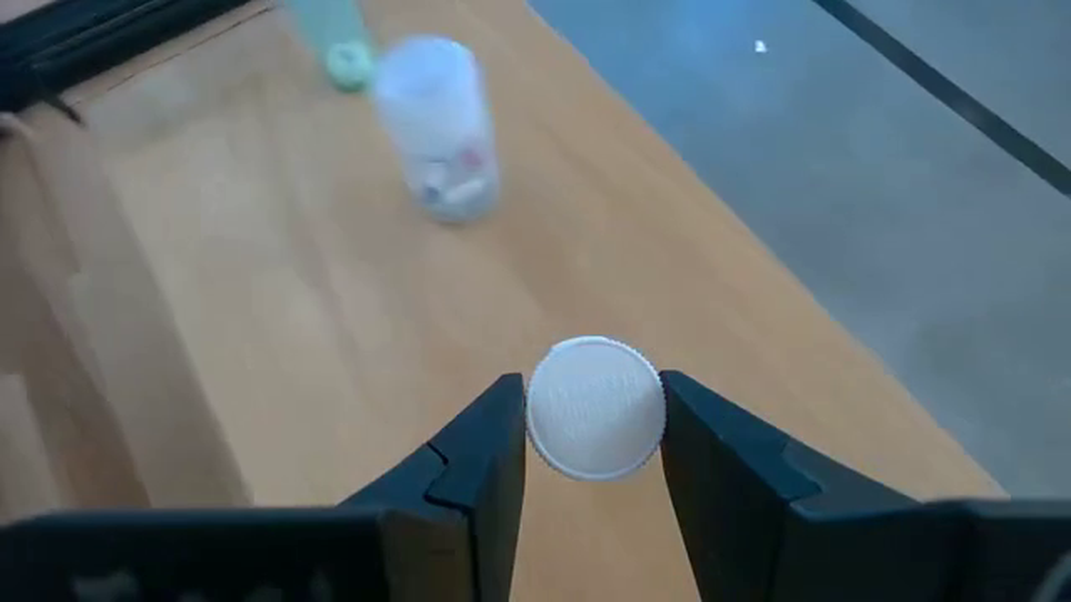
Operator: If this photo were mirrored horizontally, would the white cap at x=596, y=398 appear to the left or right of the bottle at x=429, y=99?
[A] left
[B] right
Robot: [A]
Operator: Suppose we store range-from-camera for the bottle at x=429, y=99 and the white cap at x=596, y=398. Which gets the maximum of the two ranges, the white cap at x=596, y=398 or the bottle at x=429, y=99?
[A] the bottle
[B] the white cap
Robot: [A]
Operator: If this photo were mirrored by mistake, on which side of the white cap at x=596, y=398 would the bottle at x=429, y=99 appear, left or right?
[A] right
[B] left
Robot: [A]
